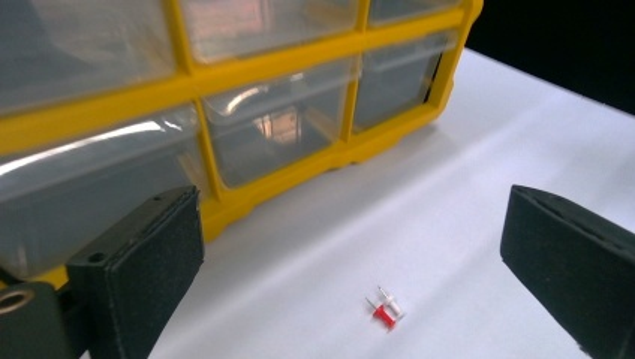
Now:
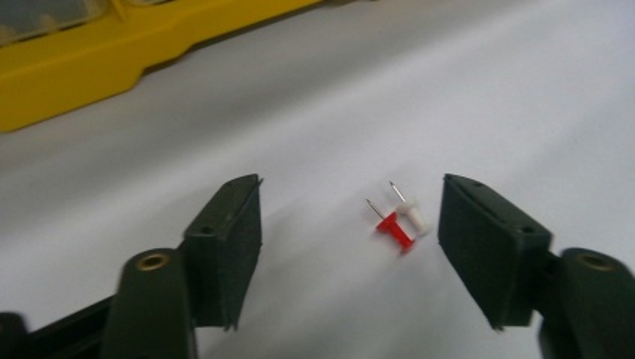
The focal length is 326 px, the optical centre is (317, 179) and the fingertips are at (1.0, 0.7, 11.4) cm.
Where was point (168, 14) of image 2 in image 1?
[243, 194]
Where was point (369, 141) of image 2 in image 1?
[363, 260]
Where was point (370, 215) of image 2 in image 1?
[368, 307]
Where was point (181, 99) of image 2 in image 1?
[249, 241]
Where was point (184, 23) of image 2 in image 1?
[252, 197]
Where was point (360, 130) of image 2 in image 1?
[357, 253]
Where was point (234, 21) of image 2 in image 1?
[277, 190]
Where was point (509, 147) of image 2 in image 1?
[449, 257]
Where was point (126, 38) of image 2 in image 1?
[222, 211]
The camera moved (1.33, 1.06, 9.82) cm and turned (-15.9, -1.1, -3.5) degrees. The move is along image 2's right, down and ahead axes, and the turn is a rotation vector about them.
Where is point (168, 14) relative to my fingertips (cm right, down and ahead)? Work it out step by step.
Same point in image 1: (243, 194)
Lens distortion: small
With the camera's turn undone = (243, 194) rotated by (15.9, 1.1, 3.5) degrees = (250, 98)
Parallax in y = 98 − 14 = 84 px
Pixels from centre = 98 − 179 = -81 px
Depth = (focal length × move down − pixels from centre × move ahead) / parallax = (326 × 1.06 − (-81) × 9.82) / 84 = (345.56 − (-795.42)) / 84 = 1140.98 / 84 = 13.6 cm
Right of the camera = (x − centre x) × depth / focal length = (168 − 317) × 13.6 / 326 = -6.2 cm
Down from the camera = (y − centre y) × depth / focal length = (14 − 179) × 13.6 / 326 = -6.9 cm
Offset = (right, down, depth) − fingertips = (-6.2, -6.9, 13.6) − (1.0, 0.7, 11.4) = (-7.2, -7.6, 2.2) cm
Between the fingers? no
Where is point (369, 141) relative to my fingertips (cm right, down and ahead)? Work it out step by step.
Same point in image 1: (363, 260)
Lens distortion: small
With the camera's turn undone = (363, 260) rotated by (15.9, 1.1, 3.5) degrees = (366, 171)
Parallax in y = 171 − 141 = 30 px
Pixels from centre = 171 − 179 = -8 px
Depth = (focal length × move down − pixels from centre × move ahead) / parallax = (326 × 1.06 − (-8) × 9.82) / 30 = (345.56 − (-78.56)) / 30 = 424.12 / 30 = 14.1 cm
Right of the camera = (x − centre x) × depth / focal length = (369 − 317) × 14.1 / 326 = 2.2 cm
Down from the camera = (y − centre y) × depth / focal length = (141 − 179) × 14.1 / 326 = -1.6 cm
Offset = (right, down, depth) − fingertips = (2.2, -1.6, 14.1) − (1.0, 0.7, 11.4) = (1.2, -2.3, 2.7) cm
Between the fingers? no
